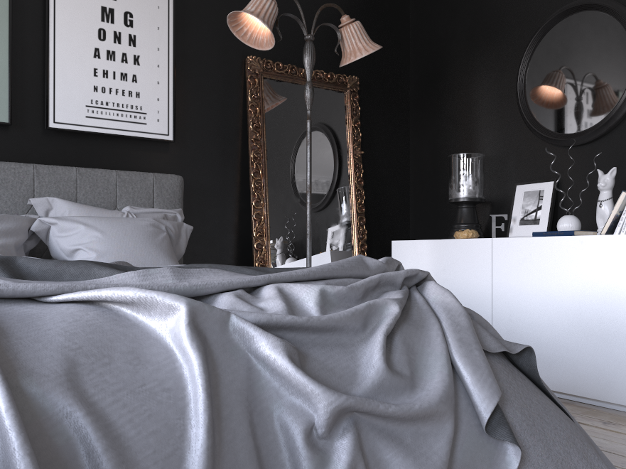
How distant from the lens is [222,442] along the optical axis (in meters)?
1.30

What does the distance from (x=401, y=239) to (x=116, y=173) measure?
2445 millimetres

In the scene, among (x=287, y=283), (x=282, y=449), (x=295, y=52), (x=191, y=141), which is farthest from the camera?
(x=295, y=52)

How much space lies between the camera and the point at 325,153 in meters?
4.79

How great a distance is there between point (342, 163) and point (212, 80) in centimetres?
116

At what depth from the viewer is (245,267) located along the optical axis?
7.27 ft

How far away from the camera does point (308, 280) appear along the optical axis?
193 centimetres

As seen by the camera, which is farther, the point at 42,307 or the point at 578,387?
the point at 578,387

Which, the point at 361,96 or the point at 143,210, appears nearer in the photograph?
the point at 143,210

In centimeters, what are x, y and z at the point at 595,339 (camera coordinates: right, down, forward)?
(144, 54, 318)

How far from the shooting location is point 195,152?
430 cm

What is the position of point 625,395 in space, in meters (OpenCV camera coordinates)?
(1.53, 0.79, 3.04)

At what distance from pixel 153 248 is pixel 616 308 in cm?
237

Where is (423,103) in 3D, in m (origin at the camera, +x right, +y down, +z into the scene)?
(0.91, -1.09, 5.24)

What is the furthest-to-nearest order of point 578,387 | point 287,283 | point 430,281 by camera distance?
point 578,387 → point 430,281 → point 287,283

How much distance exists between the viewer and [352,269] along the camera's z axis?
2.07 meters

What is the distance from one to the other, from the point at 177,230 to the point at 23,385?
2521 mm

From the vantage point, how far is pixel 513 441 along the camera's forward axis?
158 centimetres

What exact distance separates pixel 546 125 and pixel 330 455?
341 cm

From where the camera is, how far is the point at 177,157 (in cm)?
423

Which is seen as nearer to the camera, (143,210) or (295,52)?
(143,210)

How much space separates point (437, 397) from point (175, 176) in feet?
9.51

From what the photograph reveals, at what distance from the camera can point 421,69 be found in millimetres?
5266
